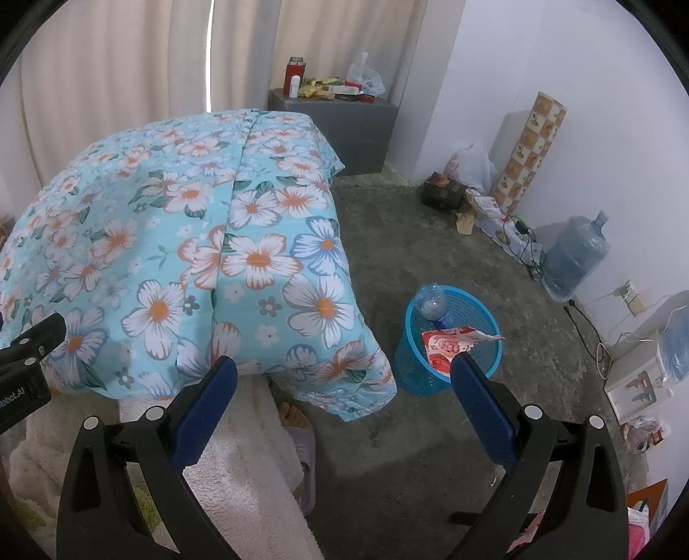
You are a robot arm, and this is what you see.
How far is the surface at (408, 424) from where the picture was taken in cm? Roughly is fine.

60 cm

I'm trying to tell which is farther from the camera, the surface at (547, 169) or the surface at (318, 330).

The surface at (547, 169)

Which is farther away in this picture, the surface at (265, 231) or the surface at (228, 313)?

The surface at (265, 231)

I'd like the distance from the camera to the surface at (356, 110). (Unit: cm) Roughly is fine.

99 cm

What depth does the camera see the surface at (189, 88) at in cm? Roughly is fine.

78 cm

